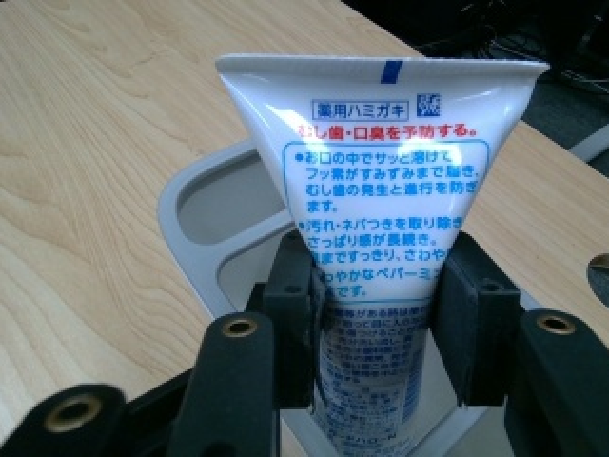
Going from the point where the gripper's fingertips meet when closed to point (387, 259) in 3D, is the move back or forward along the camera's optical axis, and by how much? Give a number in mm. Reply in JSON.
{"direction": "back", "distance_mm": 29}

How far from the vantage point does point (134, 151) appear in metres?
0.311

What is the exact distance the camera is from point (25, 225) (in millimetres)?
270

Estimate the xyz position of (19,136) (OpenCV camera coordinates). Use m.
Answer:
(-0.205, -0.067, 0.317)

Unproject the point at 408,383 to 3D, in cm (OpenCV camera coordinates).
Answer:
(2.3, 3.4, 8.9)

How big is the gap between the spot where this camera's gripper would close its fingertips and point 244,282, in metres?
0.041

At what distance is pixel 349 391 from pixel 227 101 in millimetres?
303

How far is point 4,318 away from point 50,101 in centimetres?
18.6

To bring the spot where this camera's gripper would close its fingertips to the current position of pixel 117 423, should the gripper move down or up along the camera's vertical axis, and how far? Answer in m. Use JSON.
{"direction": "down", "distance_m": 0.019}

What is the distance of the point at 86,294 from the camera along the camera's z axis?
244mm

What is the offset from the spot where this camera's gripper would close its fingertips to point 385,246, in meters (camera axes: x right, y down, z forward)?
(-0.002, -0.003, -0.029)

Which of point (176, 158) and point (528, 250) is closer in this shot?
point (528, 250)

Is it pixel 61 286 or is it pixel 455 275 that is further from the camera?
pixel 61 286

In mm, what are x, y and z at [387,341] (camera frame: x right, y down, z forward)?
(18, 24, 86)

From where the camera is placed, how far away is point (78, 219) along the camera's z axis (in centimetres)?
27.4

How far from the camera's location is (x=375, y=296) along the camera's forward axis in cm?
8.4

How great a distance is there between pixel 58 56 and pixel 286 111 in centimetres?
38.3

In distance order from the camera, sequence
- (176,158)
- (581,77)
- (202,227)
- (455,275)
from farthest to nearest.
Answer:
(581,77)
(176,158)
(202,227)
(455,275)

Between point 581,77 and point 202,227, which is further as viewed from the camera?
point 581,77

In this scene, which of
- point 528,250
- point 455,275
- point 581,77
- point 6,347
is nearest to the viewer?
point 455,275

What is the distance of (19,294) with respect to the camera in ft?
0.796

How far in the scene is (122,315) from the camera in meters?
0.236

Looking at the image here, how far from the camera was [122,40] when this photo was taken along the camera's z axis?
394 mm

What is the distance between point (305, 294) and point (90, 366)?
0.192 m

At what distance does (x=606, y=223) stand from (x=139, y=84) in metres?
0.383

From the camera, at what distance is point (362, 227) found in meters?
0.081

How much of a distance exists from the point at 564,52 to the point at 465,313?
197.4cm
